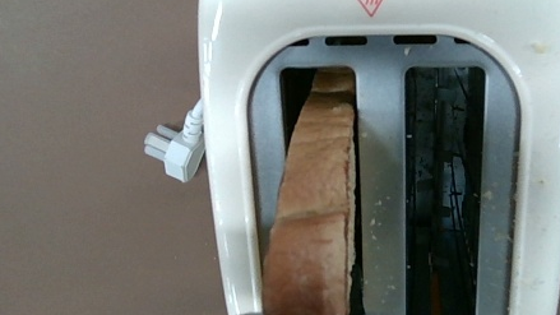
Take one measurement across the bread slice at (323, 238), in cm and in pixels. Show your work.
Physical size ≈ 2.0 cm
Endpoints: (270, 234), (352, 241)
Apparent size = √((352 - 270)² + (241 - 234)²) = 82 px
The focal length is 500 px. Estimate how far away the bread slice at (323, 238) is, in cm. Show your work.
Distance from the camera = focal length × physical size / apparent size = 500 × 2.0 / 82 = 12.2 cm
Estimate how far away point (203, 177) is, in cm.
35.8
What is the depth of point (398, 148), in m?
0.167
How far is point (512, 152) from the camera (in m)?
0.159
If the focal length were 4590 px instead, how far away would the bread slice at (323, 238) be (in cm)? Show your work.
Distance from the camera = focal length × physical size / apparent size = 4590 × 2.0 / 82 = 112.0 cm
